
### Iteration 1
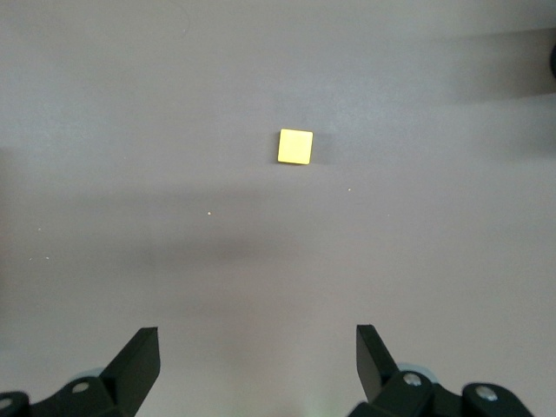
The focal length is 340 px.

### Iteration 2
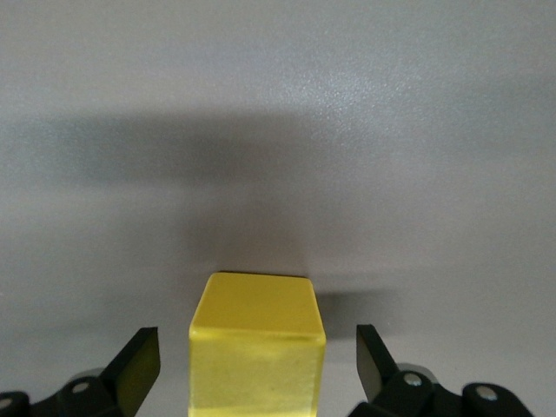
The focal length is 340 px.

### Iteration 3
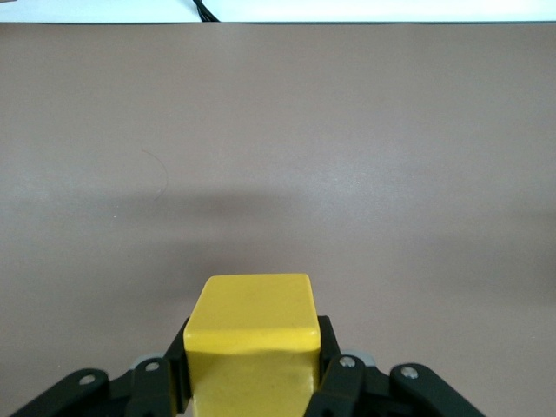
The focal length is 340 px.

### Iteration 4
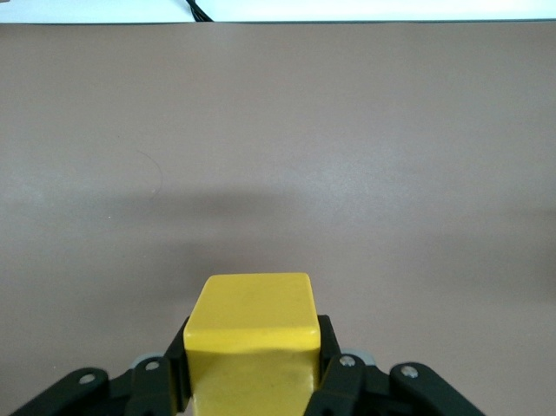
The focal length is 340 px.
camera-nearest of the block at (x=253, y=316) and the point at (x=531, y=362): the block at (x=253, y=316)
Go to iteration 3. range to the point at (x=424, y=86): 36.3 cm
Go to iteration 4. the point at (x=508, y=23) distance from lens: 35.8 cm
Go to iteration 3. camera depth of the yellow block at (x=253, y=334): 11.8 cm
